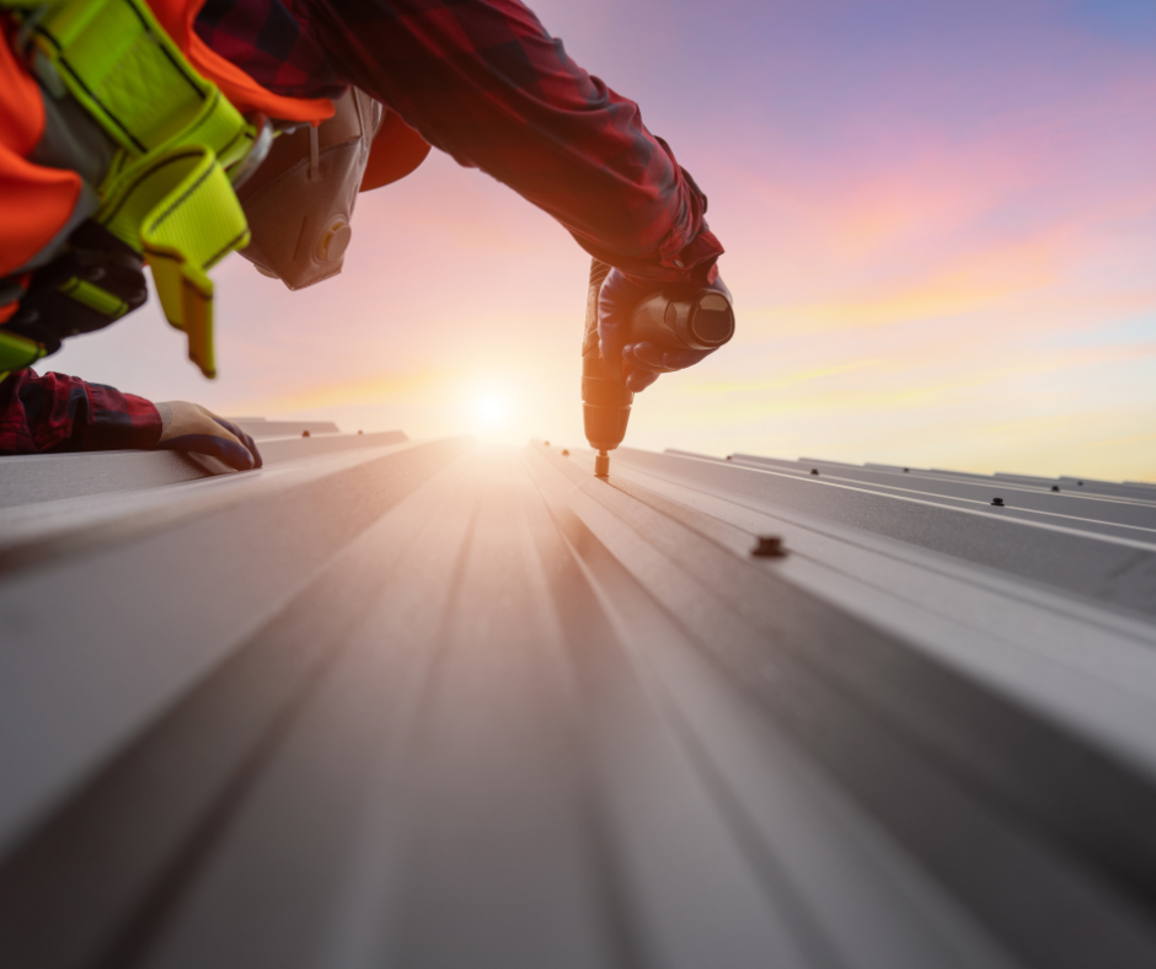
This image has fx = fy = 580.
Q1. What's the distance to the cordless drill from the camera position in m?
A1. Somewhere near 0.546 meters.

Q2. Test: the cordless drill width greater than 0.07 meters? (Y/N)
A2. Y

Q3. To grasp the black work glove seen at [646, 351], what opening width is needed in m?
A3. The black work glove seen at [646, 351]: about 0.113 meters.

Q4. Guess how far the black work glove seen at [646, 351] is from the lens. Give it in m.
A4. 0.574 meters or so.

